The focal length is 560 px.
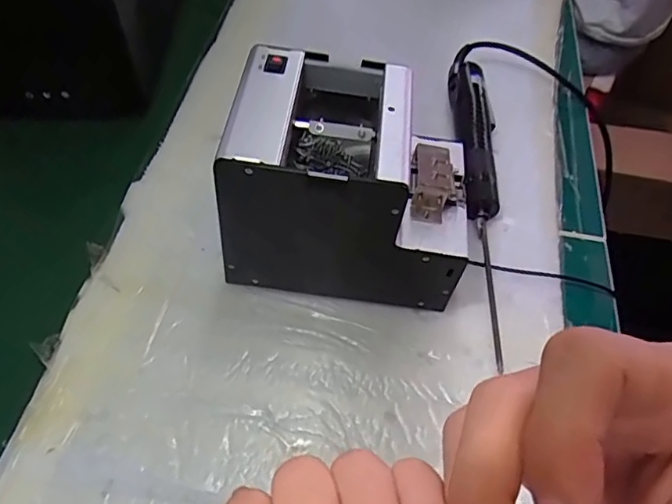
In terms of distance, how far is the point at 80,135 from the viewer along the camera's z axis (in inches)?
24.02

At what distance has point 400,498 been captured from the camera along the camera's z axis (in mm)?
143

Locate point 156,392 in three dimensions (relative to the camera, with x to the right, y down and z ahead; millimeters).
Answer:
(-130, 102, 402)

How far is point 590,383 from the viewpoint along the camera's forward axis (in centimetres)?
11.9

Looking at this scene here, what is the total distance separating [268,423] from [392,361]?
0.10m

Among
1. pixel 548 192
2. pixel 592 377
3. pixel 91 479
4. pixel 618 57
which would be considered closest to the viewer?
pixel 592 377

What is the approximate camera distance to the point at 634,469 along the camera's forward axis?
151 millimetres

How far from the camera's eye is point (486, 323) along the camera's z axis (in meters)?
0.45

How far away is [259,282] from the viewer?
0.45 meters

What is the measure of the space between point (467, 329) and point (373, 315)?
76mm

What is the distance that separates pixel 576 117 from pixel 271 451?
0.48m

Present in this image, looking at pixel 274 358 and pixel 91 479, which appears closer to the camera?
pixel 91 479

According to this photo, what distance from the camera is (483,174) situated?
0.51 m

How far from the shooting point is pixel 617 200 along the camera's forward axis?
1.07 metres

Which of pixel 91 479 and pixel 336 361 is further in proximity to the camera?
pixel 336 361

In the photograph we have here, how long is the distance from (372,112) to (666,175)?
1.08 m

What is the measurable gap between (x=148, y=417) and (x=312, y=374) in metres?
0.12

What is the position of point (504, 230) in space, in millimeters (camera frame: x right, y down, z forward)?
(155, -20, 512)

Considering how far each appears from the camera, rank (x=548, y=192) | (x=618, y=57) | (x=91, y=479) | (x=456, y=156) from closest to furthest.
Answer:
(x=91, y=479) → (x=456, y=156) → (x=548, y=192) → (x=618, y=57)

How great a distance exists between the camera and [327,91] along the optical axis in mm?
434

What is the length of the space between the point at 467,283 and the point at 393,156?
16.3 centimetres

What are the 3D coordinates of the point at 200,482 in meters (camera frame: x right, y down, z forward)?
(-0.090, 0.153, 0.369)

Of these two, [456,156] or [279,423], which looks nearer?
[279,423]
